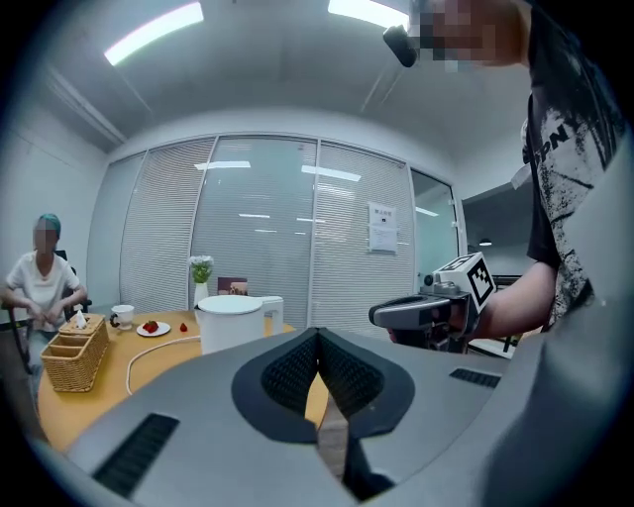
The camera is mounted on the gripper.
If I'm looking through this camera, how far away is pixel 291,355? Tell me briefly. Along the camera's viewing axis, pixel 291,355 is 7.0 centimetres out.
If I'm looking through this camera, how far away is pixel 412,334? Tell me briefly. Along the camera's viewing axis, pixel 412,334 is 17.5 centimetres out.
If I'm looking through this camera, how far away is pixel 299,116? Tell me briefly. Along the camera's viewing axis, pixel 299,116 is 136.7 centimetres out.
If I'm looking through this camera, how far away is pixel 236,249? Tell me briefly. Along the camera's viewing axis, pixel 236,249 is 117.5 centimetres out.
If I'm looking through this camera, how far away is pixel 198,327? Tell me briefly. Along the camera's viewing axis, pixel 198,327 is 56.9 centimetres out.
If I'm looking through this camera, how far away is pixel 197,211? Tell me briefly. Along the camera's viewing axis, pixel 197,211 is 113.9 centimetres out.
